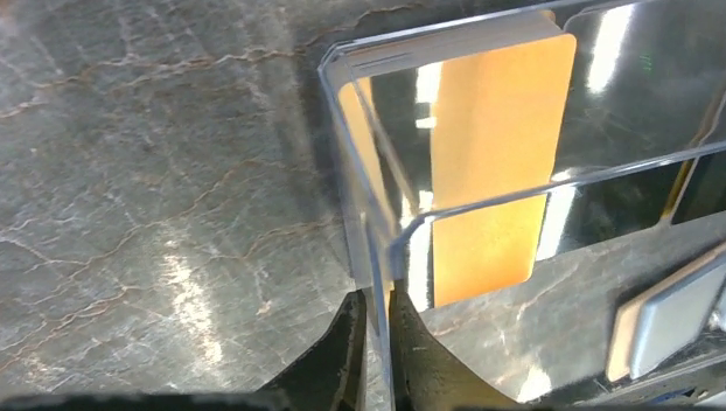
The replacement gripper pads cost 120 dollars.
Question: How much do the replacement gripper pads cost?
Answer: 120 dollars

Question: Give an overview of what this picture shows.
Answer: A dark gripper reaches in from the bottom of the view, with its fingers at the edge of a clear, shiny item. The item has orange and dark areas and sits on a grey surface with light and brown veins. Part of another pale object can be seen at the right, and bright reflections show in several places.

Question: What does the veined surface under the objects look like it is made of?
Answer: Stone, like marble

Question: The spot at pixel [604, 298] and the spot at pixel [316, 260]: which one is nearer to the camera?
Answer: The spot at pixel [316, 260]

Question: Tell me how far it is between the spot seen at [490, 166] and the spot at pixel [81, 98]. (in millimetres)
Answer: 105 millimetres

Question: If I'm looking through this camera, how far away is the spot at pixel [269, 185] (millimetres)?
Answer: 138 millimetres

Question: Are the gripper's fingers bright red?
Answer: No, they are black.

